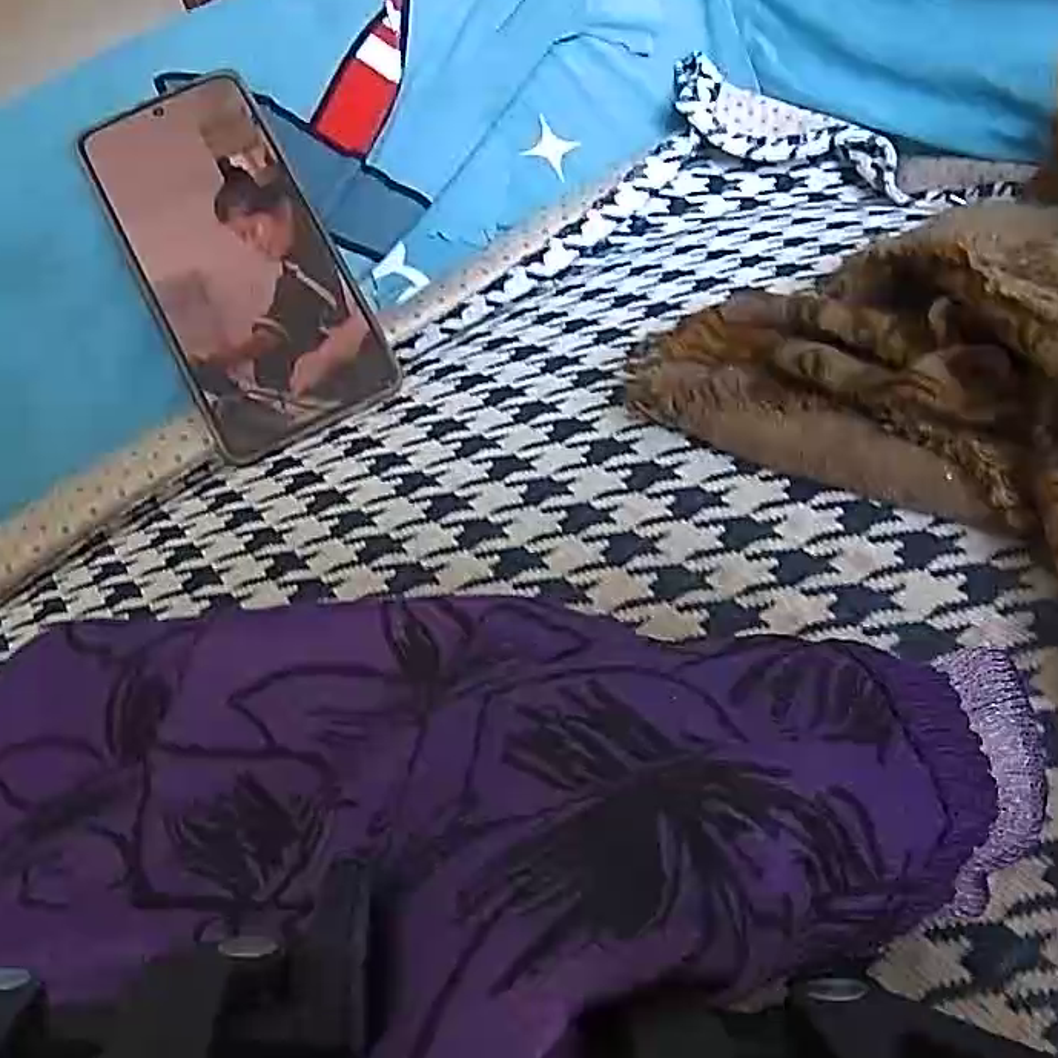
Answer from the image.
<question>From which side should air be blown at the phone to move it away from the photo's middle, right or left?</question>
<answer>Right</answer>
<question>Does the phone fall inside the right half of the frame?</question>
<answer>No</answer>
